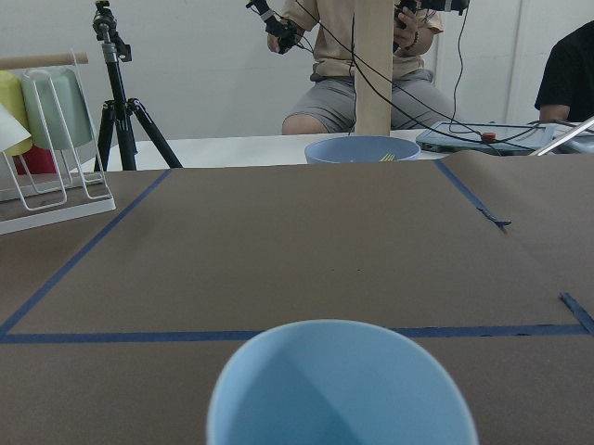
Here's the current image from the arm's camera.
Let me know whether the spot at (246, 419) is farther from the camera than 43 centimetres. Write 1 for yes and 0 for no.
0
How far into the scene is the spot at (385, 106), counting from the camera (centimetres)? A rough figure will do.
119 centimetres.
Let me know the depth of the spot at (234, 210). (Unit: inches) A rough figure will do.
20 inches.
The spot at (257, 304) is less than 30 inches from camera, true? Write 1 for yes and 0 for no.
1
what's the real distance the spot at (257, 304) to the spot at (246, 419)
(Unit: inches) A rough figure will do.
6 inches.
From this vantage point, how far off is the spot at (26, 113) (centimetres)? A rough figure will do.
50 centimetres.
